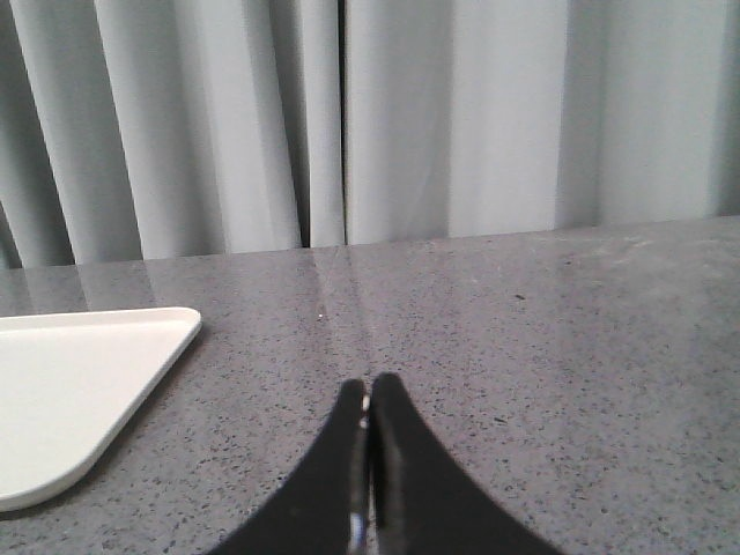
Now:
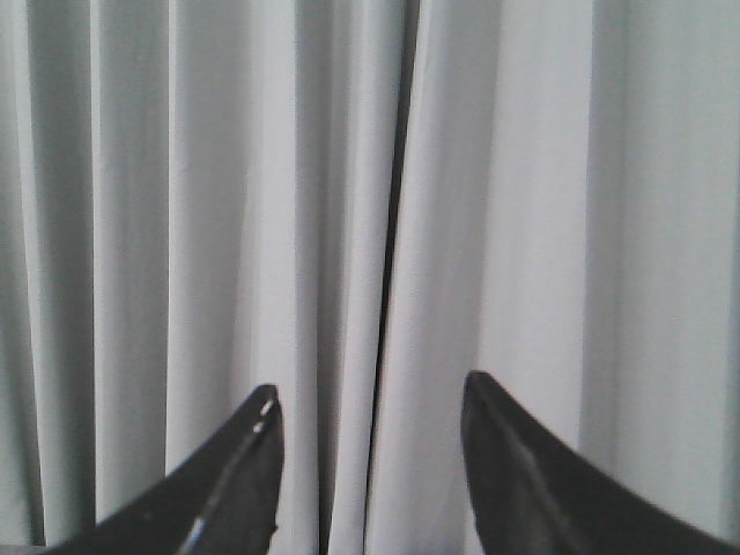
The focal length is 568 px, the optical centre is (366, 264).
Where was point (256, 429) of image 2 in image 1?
on the gripper
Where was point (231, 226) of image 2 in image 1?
out of view
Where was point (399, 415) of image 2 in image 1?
[368, 86]
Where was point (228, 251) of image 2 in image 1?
out of view
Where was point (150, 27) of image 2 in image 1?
out of view
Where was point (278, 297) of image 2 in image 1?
out of view
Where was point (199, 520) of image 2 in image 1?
on the gripper
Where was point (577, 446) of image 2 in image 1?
[561, 98]
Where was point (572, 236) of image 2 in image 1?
out of view
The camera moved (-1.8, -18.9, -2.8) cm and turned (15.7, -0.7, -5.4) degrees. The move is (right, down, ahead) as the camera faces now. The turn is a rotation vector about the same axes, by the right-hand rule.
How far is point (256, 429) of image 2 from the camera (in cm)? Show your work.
Match in image 1: it moves with the camera, so can't triangulate
Depth by eye: about 8.9 cm
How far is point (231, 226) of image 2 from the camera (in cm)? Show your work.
Match in image 1: out of view, so can't triangulate
Depth by eye: about 68.7 cm
